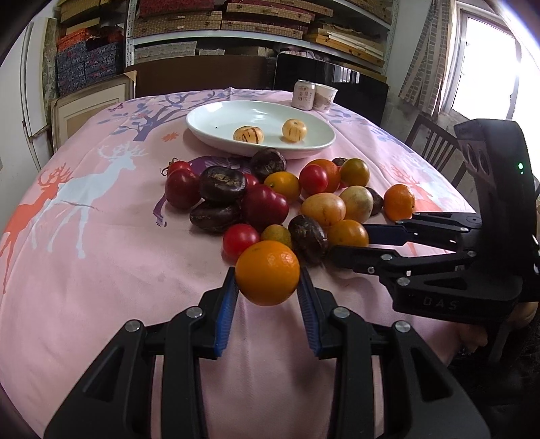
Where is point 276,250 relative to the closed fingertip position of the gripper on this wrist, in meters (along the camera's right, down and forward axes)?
(0.005, -0.020, -0.020)

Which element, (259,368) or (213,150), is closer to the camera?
(259,368)

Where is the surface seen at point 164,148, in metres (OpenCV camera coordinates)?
(-0.159, -0.114, 0.280)

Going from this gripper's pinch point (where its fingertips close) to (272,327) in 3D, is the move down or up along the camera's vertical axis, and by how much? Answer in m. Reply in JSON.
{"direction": "down", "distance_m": 0.035}

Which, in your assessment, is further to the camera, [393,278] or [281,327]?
[281,327]

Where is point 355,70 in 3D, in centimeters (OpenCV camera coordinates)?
(65.8, -113.7, 113.8)

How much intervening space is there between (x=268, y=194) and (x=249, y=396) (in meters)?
0.15

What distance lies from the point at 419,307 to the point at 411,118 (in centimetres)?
178.5

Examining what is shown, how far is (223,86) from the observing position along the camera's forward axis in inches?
41.94

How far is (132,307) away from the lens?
0.379ft

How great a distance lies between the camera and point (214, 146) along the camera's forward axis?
25.9cm

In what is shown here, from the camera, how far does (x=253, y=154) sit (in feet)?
0.83

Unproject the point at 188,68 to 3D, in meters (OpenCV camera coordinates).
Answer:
(-0.465, -0.919, 0.919)

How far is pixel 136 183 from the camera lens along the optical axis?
0.21 m

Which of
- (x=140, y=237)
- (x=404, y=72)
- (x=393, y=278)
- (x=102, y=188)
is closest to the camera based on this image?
(x=393, y=278)

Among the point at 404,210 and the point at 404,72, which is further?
the point at 404,72

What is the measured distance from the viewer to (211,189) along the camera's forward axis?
0.539 ft

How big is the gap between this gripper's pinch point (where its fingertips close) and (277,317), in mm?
31

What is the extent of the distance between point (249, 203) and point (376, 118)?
1.75m

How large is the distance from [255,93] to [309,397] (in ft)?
2.49

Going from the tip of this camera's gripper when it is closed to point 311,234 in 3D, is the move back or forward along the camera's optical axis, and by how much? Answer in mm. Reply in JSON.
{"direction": "forward", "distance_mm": 20}

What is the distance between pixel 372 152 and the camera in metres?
0.37

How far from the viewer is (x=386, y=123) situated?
4.750 ft

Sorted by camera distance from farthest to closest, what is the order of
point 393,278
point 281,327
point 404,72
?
point 404,72 > point 281,327 > point 393,278

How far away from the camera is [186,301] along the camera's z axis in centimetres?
13.0

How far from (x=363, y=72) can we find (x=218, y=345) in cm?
179.1

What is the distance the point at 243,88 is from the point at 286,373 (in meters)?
1.39
